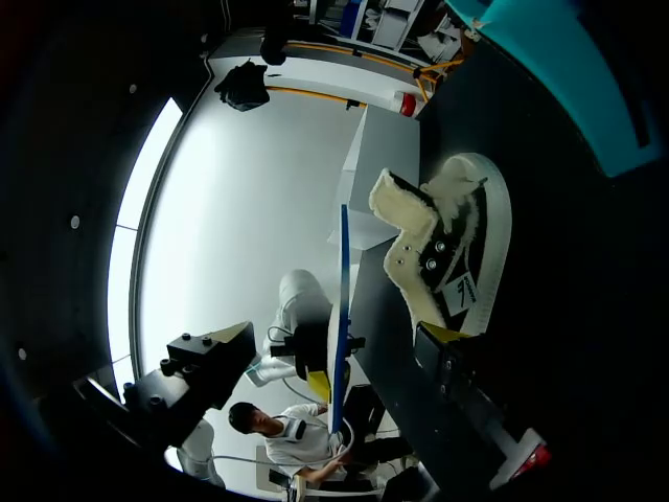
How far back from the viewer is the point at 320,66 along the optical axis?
1512 millimetres

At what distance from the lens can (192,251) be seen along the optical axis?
1532 millimetres

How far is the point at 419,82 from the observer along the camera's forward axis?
1.477m

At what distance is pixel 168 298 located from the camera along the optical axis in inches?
57.77

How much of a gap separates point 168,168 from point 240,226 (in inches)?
41.21

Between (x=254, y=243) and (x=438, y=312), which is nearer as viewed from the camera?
(x=438, y=312)

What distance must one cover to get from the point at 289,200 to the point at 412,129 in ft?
4.369

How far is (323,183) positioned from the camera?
1.701 m

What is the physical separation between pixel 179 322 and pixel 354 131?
7.434ft

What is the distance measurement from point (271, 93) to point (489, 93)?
2.140 metres

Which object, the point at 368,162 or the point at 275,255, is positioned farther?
the point at 275,255

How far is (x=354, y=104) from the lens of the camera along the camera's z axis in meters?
1.220

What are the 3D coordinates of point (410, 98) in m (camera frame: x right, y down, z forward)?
(0.732, -1.500, 1.735)

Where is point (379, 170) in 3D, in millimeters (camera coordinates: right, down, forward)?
(87, -158, 421)

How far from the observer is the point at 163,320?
4.724ft

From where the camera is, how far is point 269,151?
65.41 inches

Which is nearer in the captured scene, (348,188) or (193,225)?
(348,188)

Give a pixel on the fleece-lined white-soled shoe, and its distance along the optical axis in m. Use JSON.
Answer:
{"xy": [454, 245], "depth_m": 0.181}
